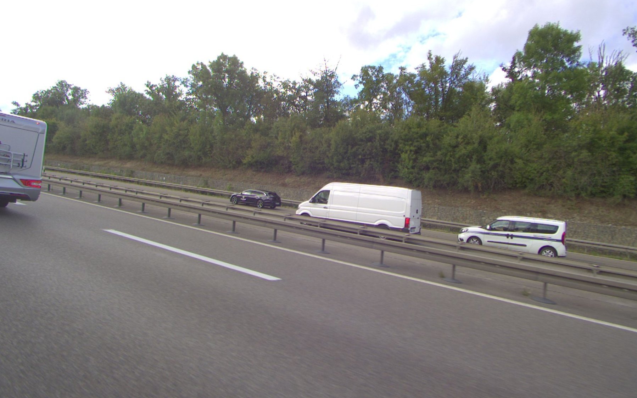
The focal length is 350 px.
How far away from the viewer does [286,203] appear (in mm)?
28386

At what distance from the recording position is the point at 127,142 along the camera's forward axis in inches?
2114

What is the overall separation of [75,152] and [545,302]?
73.5m

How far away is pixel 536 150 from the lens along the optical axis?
26241 mm

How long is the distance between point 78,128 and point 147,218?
6372 cm

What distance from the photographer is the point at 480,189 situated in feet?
89.1

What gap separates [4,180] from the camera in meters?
8.99

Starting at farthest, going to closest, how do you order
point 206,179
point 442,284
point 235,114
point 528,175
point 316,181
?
point 235,114, point 206,179, point 316,181, point 528,175, point 442,284

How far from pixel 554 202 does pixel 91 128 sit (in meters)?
66.4

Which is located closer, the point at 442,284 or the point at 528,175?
the point at 442,284

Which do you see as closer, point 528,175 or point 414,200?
point 414,200

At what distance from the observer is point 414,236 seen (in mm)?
13607

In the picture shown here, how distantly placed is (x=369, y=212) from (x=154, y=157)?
44.1m

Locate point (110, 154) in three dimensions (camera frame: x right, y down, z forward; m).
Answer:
(-32.59, -6.68, 55.64)

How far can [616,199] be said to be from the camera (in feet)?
73.2

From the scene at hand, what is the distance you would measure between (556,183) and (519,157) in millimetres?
2977

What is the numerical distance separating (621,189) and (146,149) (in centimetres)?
5383

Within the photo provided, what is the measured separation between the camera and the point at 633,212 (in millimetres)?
21582

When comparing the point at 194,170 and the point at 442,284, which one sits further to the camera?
the point at 194,170

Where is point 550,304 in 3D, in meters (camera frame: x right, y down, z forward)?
(5.05, 2.22, 7.49)

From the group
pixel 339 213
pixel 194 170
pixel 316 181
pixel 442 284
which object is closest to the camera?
pixel 442 284

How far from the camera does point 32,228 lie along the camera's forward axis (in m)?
8.49

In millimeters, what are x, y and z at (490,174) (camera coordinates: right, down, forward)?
(12856, -1759, 25973)
